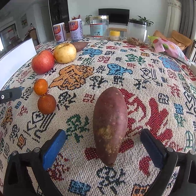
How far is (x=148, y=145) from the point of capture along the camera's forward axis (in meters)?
0.077

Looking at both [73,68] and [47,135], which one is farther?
[73,68]

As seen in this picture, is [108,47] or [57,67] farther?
[108,47]

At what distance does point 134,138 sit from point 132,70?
0.488 feet

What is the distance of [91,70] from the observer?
20.3 cm

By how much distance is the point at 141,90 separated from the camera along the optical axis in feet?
0.490

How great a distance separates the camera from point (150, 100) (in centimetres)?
14.0

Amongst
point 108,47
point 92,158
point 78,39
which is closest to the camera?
point 92,158

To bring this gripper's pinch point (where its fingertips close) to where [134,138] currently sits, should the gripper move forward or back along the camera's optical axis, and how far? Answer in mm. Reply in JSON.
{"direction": "back", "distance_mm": 24}

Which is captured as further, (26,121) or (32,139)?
(26,121)

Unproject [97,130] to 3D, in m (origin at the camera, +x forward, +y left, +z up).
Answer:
(0.087, 0.001, -0.032)

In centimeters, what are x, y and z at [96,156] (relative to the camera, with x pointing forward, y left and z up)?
(9.3, 0.3, -6.8)

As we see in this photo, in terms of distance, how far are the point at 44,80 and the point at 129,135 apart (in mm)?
173

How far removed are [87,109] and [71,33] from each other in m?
0.431

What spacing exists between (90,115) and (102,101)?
0.120 feet

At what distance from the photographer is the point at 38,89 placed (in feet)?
0.475

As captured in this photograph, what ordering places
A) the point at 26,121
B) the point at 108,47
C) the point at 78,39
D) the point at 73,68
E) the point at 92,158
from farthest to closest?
the point at 78,39 → the point at 108,47 → the point at 73,68 → the point at 26,121 → the point at 92,158

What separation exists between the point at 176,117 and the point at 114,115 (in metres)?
0.117

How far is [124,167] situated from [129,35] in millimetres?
438

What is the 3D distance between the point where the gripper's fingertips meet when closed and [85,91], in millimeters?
73

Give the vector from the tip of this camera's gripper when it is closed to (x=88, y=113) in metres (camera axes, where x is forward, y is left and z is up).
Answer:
(0.004, 0.021, 0.022)

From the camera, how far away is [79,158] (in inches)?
3.62

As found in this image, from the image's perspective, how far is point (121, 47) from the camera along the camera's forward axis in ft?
0.981

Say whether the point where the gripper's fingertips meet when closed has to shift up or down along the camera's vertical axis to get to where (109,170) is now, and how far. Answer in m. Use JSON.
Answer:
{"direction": "down", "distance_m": 0.036}

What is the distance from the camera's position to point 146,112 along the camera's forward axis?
0.410 ft

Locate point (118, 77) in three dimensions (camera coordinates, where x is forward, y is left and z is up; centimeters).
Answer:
(16.4, -3.8, 3.7)

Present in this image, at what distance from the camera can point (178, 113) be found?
0.117 m
